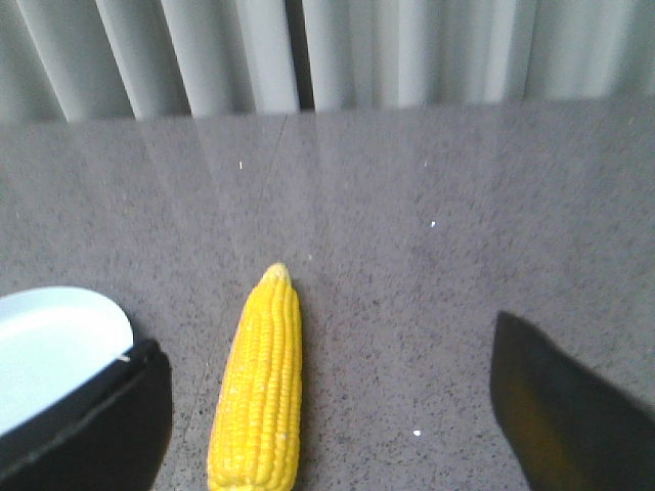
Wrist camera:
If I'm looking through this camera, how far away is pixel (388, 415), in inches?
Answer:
13.0
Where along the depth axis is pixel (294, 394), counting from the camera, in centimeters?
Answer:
31.1
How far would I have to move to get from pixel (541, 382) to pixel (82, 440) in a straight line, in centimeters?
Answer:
7.9
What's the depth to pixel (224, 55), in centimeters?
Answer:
69.1
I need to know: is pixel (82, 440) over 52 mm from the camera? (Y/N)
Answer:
Y.
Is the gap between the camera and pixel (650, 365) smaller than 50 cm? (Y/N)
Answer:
Y.
